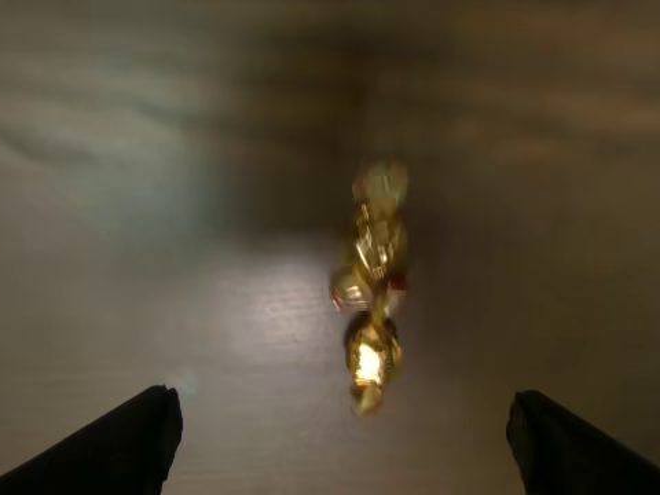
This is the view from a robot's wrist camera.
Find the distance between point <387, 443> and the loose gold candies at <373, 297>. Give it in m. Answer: They're about 0.076 m apart.
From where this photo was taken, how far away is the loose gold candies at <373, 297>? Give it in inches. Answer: That's 6.9 in.
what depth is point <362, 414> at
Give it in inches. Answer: It's 7.8 in away.
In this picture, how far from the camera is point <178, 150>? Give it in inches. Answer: About 6.4 in.
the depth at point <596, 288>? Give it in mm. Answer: 194 mm, roughly.
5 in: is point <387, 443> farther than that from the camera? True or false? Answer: True.
